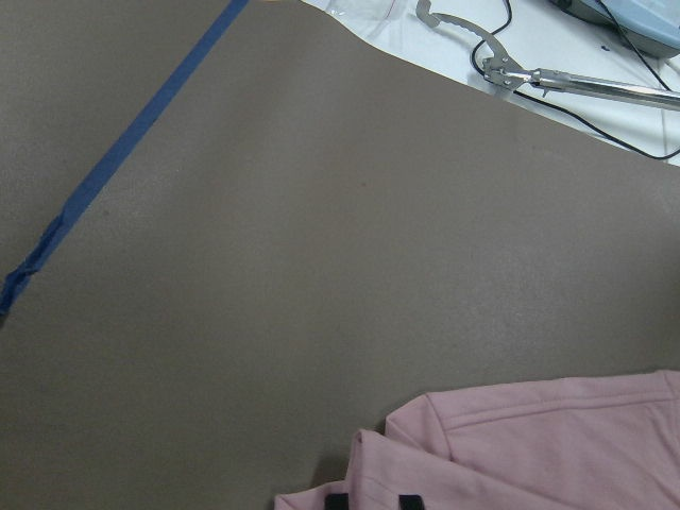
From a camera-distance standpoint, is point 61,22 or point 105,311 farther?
point 61,22

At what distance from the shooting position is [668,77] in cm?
59.4

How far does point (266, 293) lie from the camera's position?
229 millimetres

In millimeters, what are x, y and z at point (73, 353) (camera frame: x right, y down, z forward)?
(-107, 38, 197)

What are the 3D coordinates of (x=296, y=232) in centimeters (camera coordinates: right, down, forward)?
(-2.2, -1.3, 24.9)

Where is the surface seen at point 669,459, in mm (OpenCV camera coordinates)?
(155, 95, 232)

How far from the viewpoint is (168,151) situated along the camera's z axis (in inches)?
10.07

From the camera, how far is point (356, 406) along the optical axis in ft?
0.697

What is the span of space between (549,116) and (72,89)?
43.4 centimetres

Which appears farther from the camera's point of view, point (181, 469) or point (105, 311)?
point (105, 311)

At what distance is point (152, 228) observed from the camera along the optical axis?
0.761 ft

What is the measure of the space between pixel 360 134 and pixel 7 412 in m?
0.218

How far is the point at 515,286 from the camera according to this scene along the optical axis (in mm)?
263

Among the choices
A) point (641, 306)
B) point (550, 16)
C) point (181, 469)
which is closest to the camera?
point (181, 469)

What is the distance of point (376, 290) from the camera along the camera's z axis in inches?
9.56

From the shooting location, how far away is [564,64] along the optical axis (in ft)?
1.827

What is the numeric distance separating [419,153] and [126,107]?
16.5 cm

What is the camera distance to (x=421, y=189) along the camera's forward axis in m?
0.282

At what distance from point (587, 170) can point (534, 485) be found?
0.205 m

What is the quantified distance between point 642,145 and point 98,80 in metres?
0.515

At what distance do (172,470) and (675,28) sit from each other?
0.710 m

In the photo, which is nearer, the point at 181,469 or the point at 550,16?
the point at 181,469

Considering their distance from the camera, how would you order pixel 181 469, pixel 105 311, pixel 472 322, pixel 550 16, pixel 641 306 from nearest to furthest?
pixel 181 469 < pixel 105 311 < pixel 472 322 < pixel 641 306 < pixel 550 16
